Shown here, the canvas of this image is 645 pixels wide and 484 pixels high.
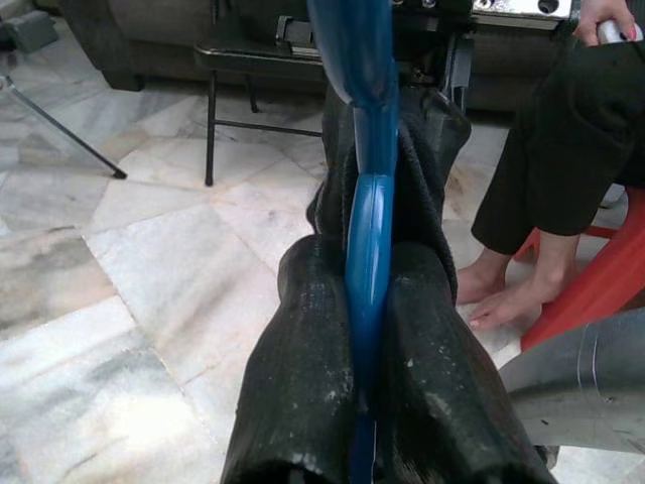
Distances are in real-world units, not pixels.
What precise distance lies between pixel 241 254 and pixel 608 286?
2.517ft

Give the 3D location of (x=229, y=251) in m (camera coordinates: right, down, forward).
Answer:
(-0.235, 0.024, 1.017)

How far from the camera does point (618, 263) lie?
0.654 m

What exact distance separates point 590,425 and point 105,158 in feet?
4.029

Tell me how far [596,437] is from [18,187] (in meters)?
1.414

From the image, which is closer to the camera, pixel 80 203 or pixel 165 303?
pixel 165 303

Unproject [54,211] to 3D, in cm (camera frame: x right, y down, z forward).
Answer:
(-73.0, -8.4, 109.4)

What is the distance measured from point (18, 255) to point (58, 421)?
0.473 meters

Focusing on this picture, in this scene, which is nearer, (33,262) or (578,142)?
(578,142)

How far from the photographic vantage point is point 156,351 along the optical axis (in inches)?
32.91

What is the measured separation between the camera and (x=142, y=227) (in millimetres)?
1061

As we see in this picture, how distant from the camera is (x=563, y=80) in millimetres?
581

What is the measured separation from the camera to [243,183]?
1186 millimetres

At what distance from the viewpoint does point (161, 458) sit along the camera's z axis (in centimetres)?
70.8

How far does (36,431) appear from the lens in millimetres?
729

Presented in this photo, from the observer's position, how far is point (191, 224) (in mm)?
1074

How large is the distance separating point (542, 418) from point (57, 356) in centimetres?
87.8

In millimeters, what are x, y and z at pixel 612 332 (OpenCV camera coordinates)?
(209, 65, 289)

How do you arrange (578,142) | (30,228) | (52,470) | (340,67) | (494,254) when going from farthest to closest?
(30,228) → (494,254) → (52,470) → (578,142) → (340,67)

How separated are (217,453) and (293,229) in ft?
1.824

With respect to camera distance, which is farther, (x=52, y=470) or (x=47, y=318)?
(x=47, y=318)

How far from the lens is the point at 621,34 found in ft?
1.918

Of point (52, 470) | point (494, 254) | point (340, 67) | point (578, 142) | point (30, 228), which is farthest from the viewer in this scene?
point (30, 228)
